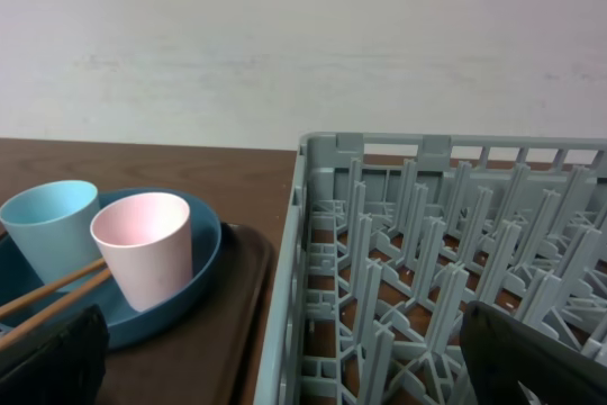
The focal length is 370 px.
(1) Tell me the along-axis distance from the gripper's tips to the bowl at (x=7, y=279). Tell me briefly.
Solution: 18.1 cm ahead.
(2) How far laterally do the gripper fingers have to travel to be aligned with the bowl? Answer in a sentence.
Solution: That's 23.1 cm to the left.
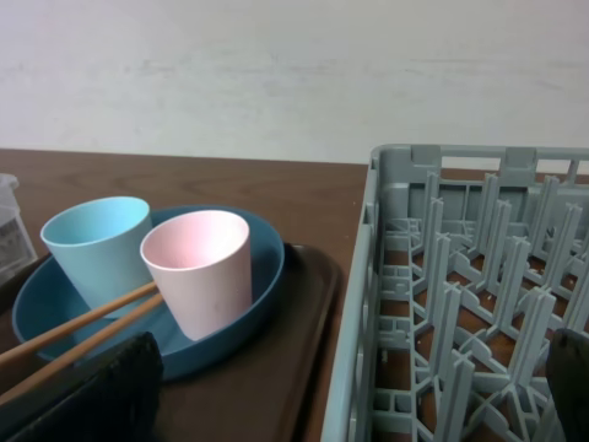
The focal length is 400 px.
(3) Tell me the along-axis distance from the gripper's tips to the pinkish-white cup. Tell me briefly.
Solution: 20.3 cm ahead.
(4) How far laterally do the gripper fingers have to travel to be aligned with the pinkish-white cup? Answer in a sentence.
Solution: That's 11.8 cm to the left.
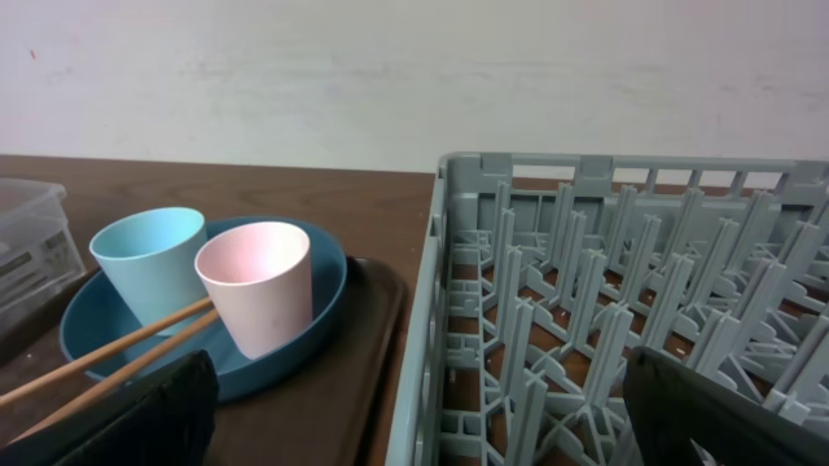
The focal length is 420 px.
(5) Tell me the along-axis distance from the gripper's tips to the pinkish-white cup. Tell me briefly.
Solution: 20.3 cm ahead.
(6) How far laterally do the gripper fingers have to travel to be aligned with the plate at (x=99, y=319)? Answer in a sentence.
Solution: That's 23.2 cm to the left.
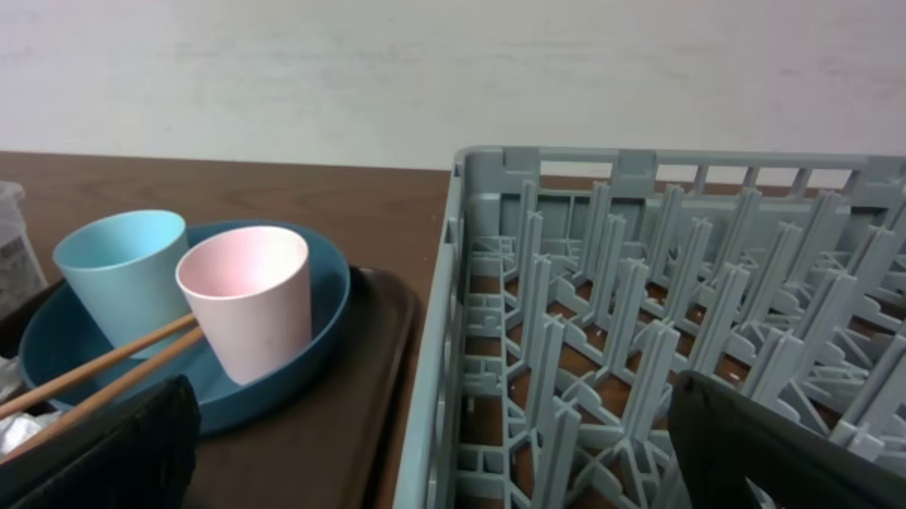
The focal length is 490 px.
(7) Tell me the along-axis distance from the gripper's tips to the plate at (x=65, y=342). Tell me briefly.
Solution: 18.1 cm ahead.
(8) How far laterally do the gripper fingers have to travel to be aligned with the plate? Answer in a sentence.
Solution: That's 23.2 cm to the left.
